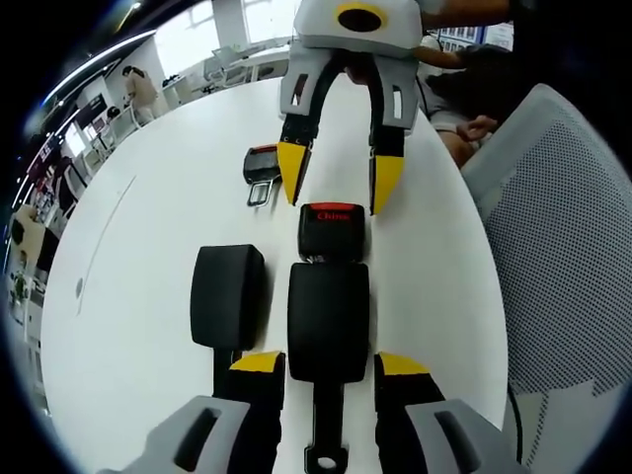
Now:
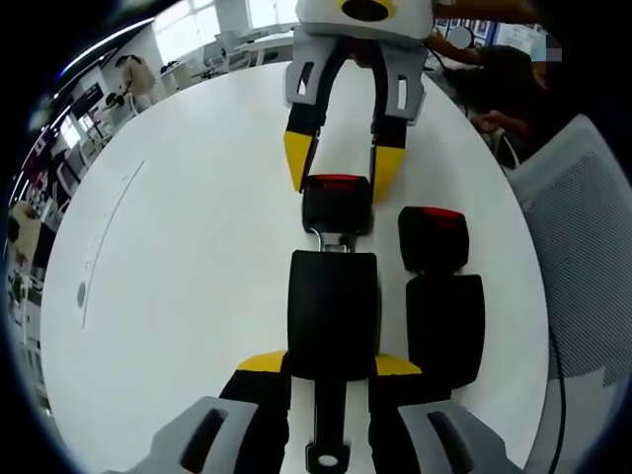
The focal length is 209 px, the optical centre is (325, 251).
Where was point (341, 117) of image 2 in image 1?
hidden
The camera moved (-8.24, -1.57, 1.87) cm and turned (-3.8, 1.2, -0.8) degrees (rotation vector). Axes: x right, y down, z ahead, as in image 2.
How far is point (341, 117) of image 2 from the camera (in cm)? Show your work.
In image 1: hidden, so can't triangulate
Depth ≈ 23.3 cm
